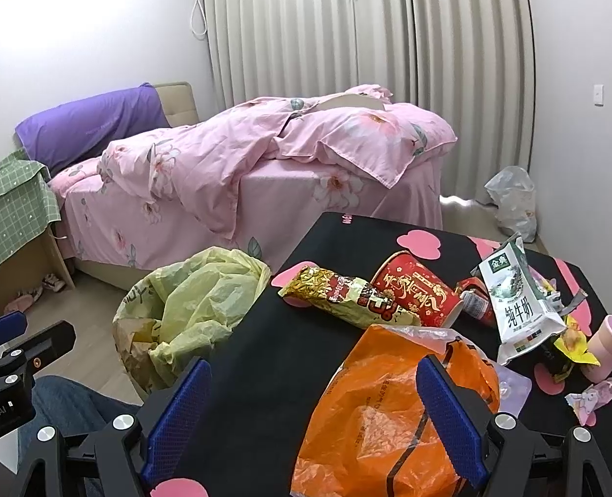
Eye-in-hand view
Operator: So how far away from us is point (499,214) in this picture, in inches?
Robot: 62.3
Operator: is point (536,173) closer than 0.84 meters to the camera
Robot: No.
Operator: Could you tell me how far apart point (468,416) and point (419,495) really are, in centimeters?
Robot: 9.2
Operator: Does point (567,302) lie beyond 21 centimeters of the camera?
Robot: Yes.
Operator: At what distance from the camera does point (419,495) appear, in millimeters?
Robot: 111
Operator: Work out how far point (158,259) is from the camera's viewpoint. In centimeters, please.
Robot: 95.7
